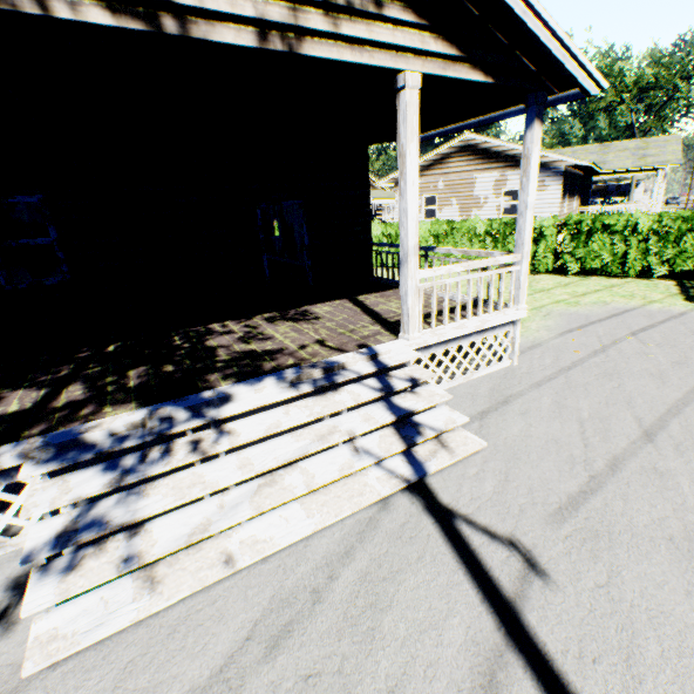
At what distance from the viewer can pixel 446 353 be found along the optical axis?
789cm

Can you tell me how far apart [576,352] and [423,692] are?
6.83 metres

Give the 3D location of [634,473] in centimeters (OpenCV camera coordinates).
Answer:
(325, 142, 419)

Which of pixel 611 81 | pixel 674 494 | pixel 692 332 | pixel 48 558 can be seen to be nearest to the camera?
pixel 48 558

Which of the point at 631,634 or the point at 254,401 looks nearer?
the point at 631,634

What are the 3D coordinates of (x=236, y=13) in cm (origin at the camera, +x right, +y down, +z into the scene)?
(-103, -310, 345)

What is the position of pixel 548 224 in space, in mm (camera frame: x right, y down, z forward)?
(7700, -4695, 14140)

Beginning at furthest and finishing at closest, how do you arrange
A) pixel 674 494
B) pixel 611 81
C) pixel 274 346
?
pixel 611 81, pixel 274 346, pixel 674 494

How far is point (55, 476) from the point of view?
3742 mm

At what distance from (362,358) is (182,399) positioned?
228cm

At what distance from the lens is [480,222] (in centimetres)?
1560

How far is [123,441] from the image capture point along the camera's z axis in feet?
12.2

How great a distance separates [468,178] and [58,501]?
966 inches

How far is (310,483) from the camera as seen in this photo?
12.6 feet

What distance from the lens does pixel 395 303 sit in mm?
8170

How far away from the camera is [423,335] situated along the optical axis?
5.77 m

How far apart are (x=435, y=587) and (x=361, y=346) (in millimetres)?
3340

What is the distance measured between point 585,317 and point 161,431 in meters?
10.0

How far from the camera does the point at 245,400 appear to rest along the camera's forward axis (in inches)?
171

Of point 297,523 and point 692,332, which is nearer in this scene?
point 297,523

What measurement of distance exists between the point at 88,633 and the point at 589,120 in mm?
103657

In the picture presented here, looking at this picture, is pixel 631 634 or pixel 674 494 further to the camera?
pixel 674 494

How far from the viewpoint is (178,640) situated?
2.90 m
